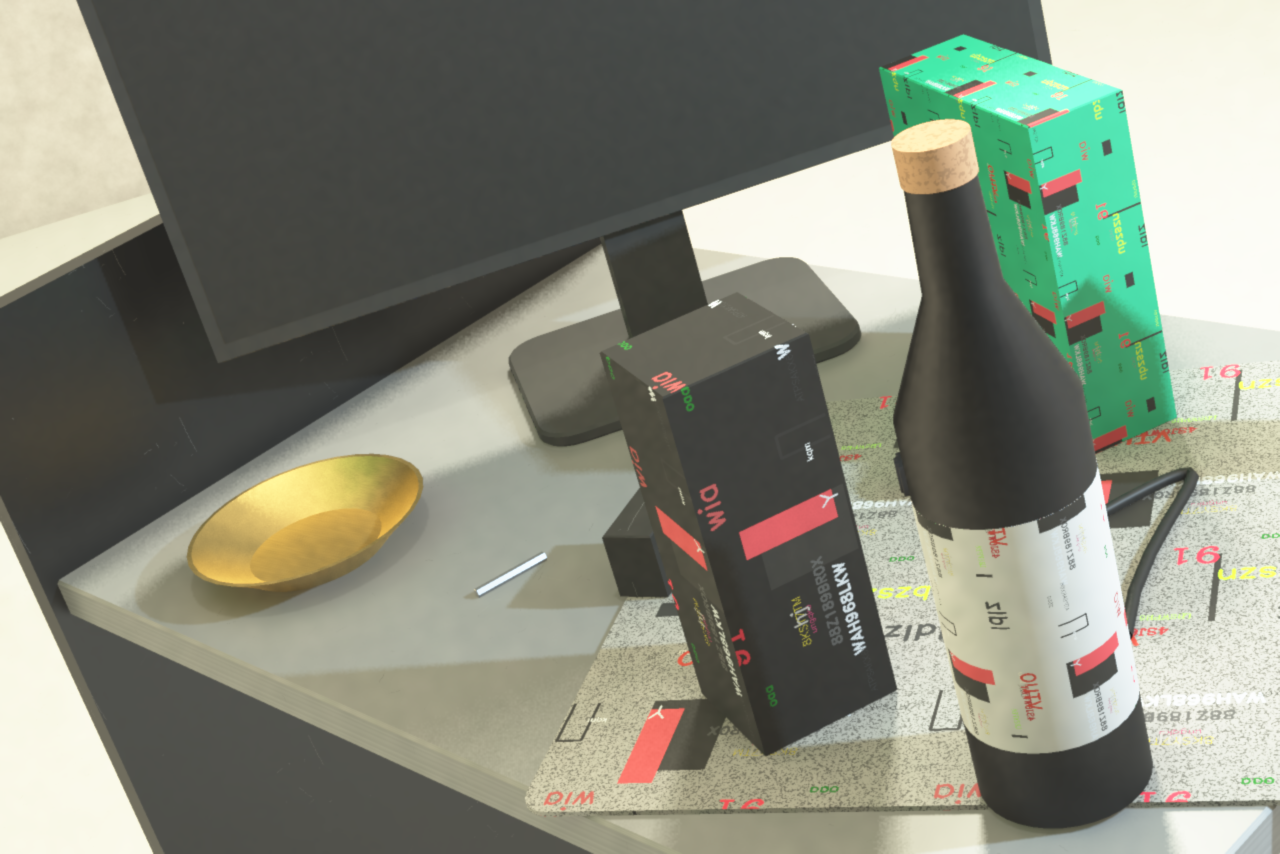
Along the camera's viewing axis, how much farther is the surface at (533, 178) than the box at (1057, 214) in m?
0.25
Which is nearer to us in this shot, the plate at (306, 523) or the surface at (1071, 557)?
surface at (1071, 557)
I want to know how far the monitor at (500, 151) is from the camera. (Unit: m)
1.33
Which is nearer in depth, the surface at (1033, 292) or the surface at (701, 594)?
surface at (701, 594)
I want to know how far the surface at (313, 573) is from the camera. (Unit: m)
1.22
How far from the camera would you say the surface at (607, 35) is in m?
1.31
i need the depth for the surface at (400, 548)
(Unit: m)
1.27
